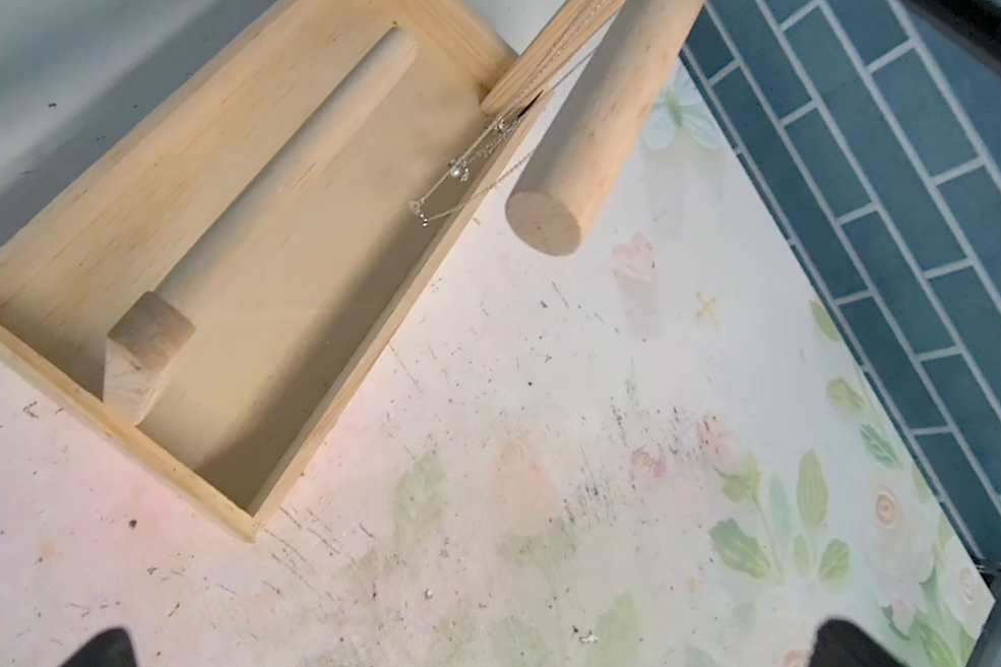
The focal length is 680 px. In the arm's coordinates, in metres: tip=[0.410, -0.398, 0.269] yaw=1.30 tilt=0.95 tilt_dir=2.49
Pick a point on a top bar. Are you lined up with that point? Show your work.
Top bar: at (629, 38)
Where the gripper would land if lowered vertically: (210, 575)
Error right in the image ≈ 0.046 m
Error up in the image ≈ 0.117 m
Image right, in the arm's axes = (cos(yaw), sin(yaw)) = (cos(1.30), sin(1.30)) = (0.267, 0.964)
Image up, in the arm's axes = (-sin(yaw), cos(yaw)) = (-0.964, 0.267)
Move = error right × image right + error up × image up = 0.046 × (0.267, 0.964) + 0.117 × (-0.964, 0.267) = (-0.101, 0.076) m
Goal = tip + move = (0.410, -0.398) + (-0.101, 0.076) = (0.309, -0.322) m
Length of the move = √((-0.101)² + 0.076²) = 0.126 m
Lined up (within 0.02 m)? 0.126 ≥ 0.02, so no
